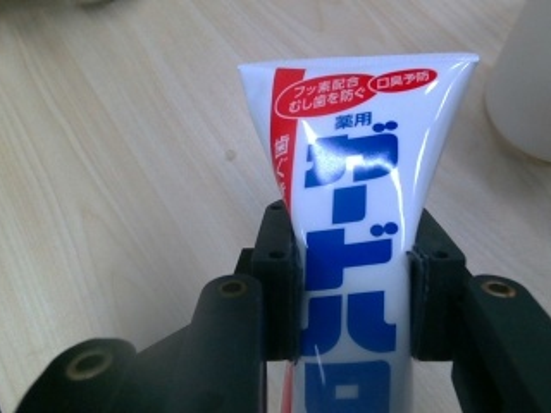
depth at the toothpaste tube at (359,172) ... 8.0 centimetres
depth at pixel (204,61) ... 22.9 centimetres
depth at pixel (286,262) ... 7.5 centimetres
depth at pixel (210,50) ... 23.0 centimetres
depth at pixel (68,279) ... 19.7 centimetres
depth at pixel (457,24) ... 20.3 centimetres
